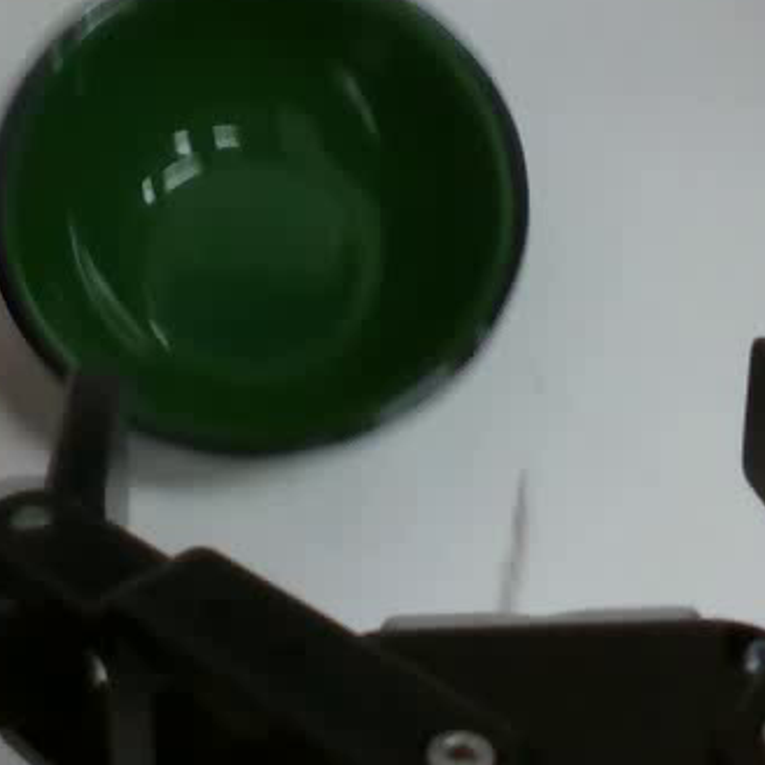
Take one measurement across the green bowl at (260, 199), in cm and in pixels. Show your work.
Real size ≈ 15.4 cm
Edges: (40, 54), (477, 354)
Size in pixels = √((477 − 40)² + (354 − 54)²) = 530 px
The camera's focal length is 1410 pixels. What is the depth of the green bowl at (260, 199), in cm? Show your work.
Depth = focal length × real size / size in pixels = 1410 × 15.4 / 530 = 41.0 cm
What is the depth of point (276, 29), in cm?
43.7
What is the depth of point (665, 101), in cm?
46.8
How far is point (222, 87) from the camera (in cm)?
44.3
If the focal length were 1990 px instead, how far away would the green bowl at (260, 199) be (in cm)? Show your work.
Depth = focal length × real size / size in pixels = 1990 × 15.4 / 530 = 57.8 cm
